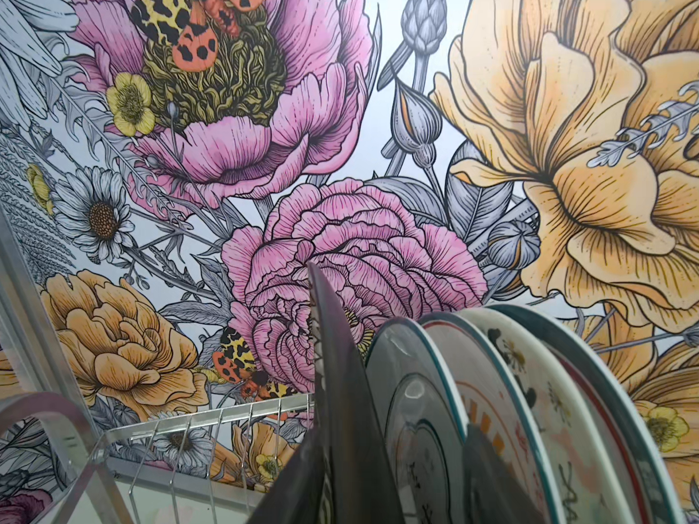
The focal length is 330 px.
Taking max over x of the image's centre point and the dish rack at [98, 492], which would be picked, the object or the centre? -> The centre
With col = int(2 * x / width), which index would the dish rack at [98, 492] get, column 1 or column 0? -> Column 0
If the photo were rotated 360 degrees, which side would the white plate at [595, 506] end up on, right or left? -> Right
